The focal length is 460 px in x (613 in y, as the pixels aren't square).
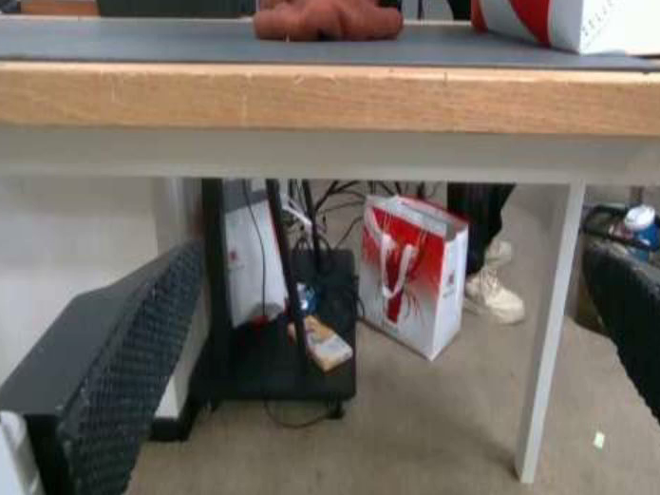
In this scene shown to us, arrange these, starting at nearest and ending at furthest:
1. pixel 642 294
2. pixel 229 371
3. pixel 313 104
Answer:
pixel 642 294, pixel 313 104, pixel 229 371

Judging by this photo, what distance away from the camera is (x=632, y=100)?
25.7 centimetres

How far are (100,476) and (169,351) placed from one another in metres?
0.03

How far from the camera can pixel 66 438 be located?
0.211 feet

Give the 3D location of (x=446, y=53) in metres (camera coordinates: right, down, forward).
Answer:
(0.083, -0.104, 0.327)

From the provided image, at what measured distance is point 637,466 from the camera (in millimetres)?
1102

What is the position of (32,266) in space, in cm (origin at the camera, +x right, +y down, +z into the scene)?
(-67.4, 3.2, 108.0)

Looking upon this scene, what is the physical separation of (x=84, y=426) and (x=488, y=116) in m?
0.24

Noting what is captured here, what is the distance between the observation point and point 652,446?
114.7 cm

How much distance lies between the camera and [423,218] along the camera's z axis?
1426 mm

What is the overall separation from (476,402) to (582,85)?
3.711 feet

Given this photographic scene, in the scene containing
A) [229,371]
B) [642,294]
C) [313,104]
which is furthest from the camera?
[229,371]

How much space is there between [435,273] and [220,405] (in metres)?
0.68

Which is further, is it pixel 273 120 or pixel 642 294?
pixel 273 120

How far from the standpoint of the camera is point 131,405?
0.08 meters

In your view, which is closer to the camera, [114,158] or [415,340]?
[114,158]

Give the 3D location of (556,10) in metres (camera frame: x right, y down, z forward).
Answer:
(0.185, -0.146, 0.370)

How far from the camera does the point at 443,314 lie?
1.45m

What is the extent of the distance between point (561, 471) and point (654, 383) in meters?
1.17

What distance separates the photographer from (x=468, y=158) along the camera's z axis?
0.28 m

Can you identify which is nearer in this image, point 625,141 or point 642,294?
point 642,294

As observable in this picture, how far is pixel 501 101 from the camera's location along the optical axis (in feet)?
0.85
